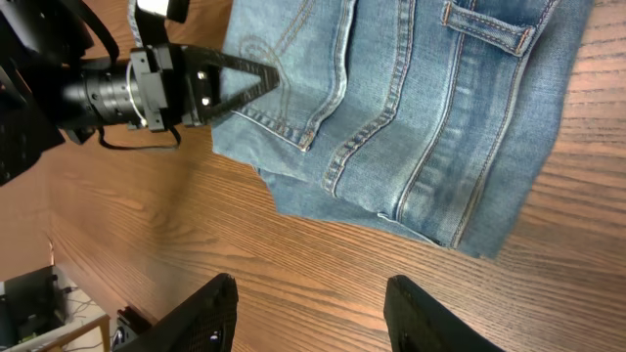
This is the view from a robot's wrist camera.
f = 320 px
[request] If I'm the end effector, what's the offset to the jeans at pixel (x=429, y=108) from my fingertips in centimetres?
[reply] Right: 8.8 cm, up: 1.8 cm, forward: 16.5 cm.
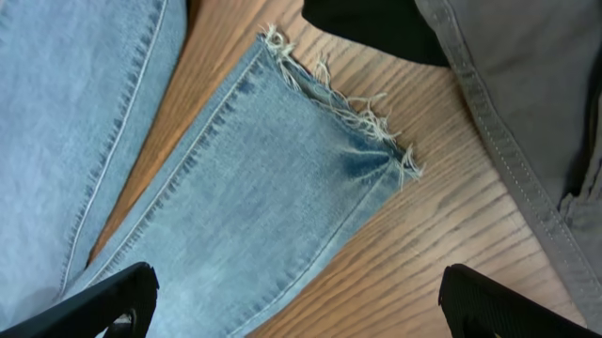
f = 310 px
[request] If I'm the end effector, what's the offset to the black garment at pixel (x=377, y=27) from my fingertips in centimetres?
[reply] Right: 4.1 cm, up: 7.2 cm, forward: 10.2 cm.
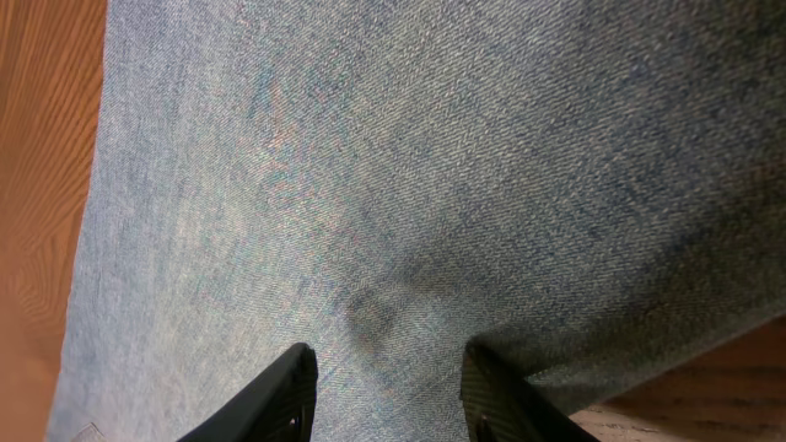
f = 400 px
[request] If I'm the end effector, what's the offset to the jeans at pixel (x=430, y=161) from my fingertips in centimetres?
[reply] Right: 0.9 cm, up: 4.7 cm, forward: 1.1 cm.
